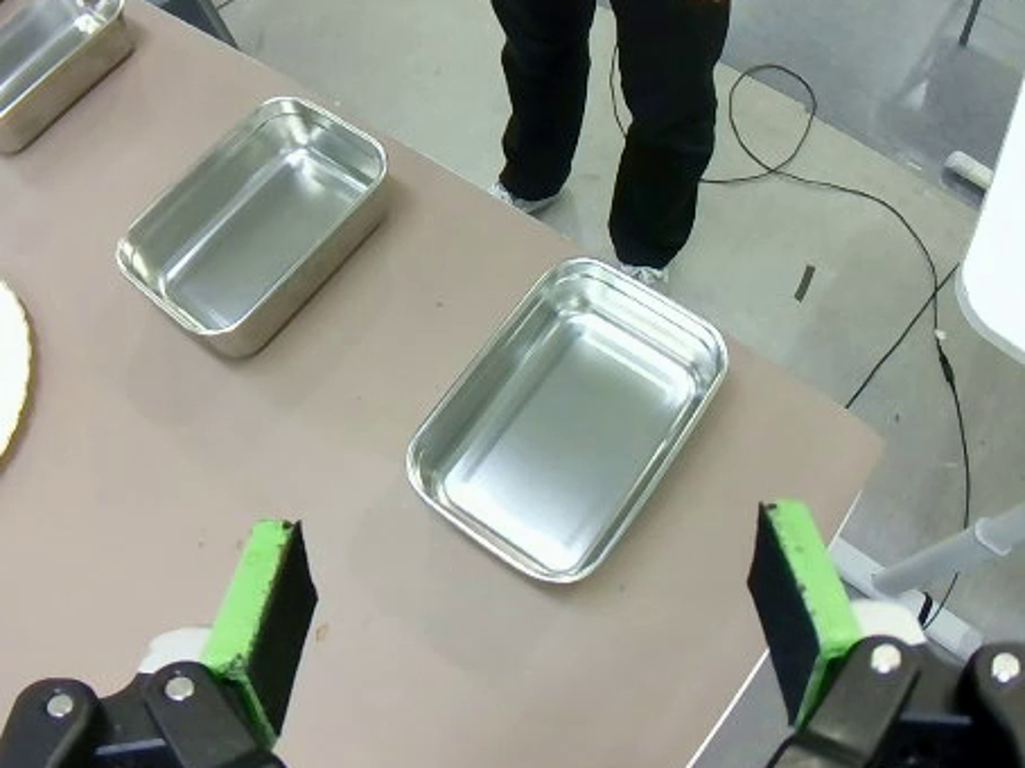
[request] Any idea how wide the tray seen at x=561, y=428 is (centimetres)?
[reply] Approximately 13.0 cm.
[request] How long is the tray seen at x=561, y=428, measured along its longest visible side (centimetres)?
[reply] Approximately 18.6 cm.
